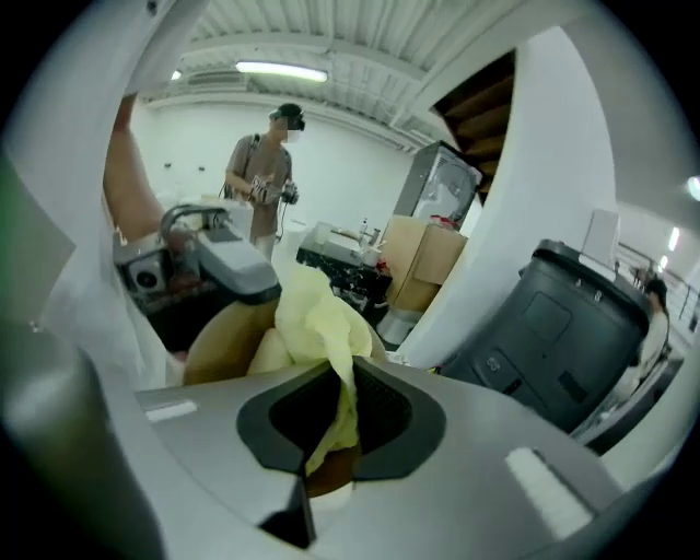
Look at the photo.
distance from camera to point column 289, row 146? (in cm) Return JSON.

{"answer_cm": 236}

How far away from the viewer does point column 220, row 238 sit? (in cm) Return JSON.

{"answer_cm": 9}

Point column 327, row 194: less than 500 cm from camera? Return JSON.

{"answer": true}

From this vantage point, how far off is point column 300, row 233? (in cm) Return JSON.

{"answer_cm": 252}

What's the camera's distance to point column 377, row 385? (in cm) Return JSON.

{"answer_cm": 7}

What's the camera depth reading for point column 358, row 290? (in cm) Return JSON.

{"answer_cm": 87}

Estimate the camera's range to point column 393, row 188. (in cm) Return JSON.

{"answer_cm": 281}

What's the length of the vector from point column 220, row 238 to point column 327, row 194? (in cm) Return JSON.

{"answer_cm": 306}

